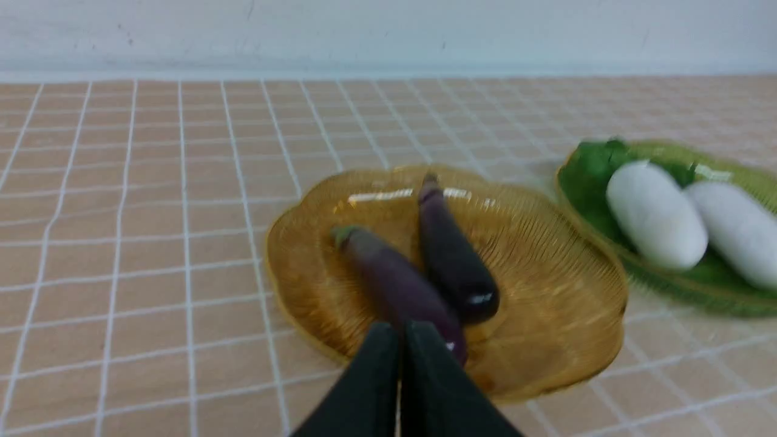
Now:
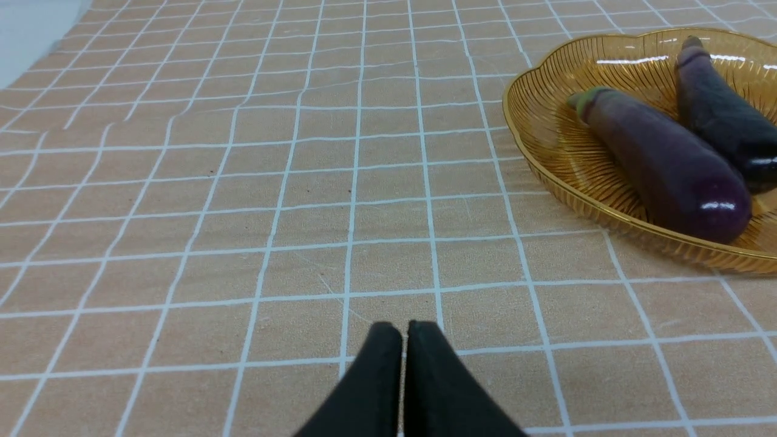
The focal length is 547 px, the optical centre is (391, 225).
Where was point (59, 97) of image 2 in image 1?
out of view
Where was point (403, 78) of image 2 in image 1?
[169, 203]
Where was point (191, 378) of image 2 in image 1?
out of view
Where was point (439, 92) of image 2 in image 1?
[209, 218]
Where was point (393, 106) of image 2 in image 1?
[157, 236]
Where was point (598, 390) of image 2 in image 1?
out of view
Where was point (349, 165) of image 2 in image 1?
[104, 312]
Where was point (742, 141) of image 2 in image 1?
[459, 287]
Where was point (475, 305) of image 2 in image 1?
out of view
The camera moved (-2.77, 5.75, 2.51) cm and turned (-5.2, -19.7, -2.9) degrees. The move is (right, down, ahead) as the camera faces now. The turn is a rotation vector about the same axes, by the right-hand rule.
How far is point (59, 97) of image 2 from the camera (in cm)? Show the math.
Match in image 1: out of view, so can't triangulate
Estimated depth ≈ 48.5 cm
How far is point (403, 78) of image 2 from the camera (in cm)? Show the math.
Match in image 1: (169, 203)
Lens distortion: small
With the camera's turn undone = (169, 203) rotated by (5.2, 19.7, 2.9) degrees = (370, 150)
Disparity in y = 150 − 78 = 72 px
Pixels from centre = 150 − 225 = -75 px
Depth = (focal length × move down − pixels from centre × move ahead) ÷ disparity = (547 × 5.75 − (-75) × 2.51) ÷ 72 = (3145.25 − (-188.25)) ÷ 72 = 3333.5 ÷ 72 = 46.3 cm
